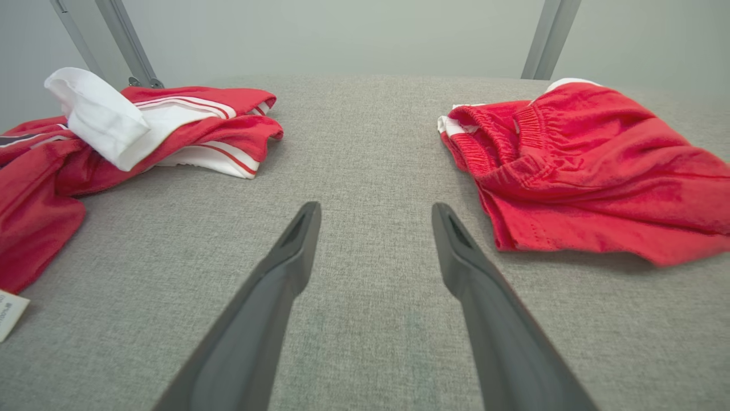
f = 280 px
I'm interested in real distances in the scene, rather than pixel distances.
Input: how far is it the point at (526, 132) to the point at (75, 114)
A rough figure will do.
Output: 31 centimeters
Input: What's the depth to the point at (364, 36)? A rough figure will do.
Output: 62 centimeters
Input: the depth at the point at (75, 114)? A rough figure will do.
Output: 18 centimeters
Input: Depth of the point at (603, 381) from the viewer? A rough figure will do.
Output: 12 centimeters
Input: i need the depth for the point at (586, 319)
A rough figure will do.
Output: 14 centimeters
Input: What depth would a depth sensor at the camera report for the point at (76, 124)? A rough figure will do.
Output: 18 centimeters
